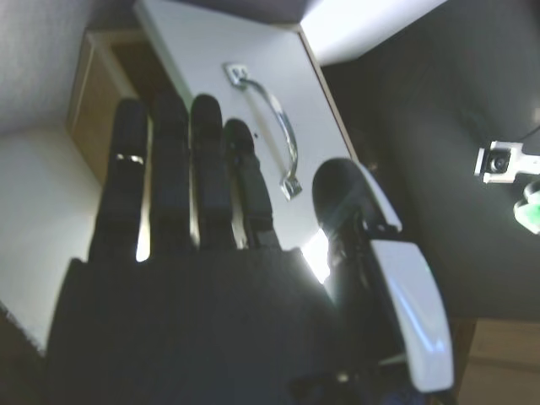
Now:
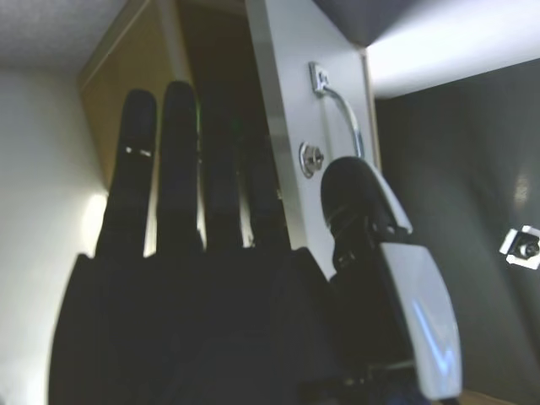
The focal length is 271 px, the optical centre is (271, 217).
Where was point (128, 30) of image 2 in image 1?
[87, 78]
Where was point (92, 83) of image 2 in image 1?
[76, 127]
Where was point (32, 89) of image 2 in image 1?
[32, 145]
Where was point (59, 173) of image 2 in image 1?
[70, 204]
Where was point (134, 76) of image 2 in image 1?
[102, 111]
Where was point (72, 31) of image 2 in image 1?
[49, 91]
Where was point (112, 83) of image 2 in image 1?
[89, 122]
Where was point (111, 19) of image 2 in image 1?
[74, 74]
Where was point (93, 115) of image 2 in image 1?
[84, 151]
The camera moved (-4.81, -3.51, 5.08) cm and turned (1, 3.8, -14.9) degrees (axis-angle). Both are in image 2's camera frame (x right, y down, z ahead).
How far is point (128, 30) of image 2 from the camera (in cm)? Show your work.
Match in image 1: (87, 78)
Lens distortion: too large to triangulate
Estimated depth ≈ 19.5 cm
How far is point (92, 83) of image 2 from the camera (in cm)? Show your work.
Match in image 1: (76, 127)
Lens distortion: too large to triangulate
Estimated depth ≈ 26.9 cm
